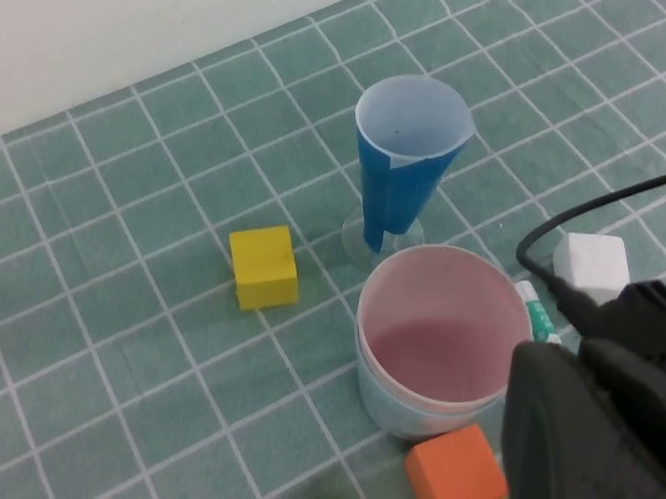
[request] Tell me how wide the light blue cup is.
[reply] 0.08 m
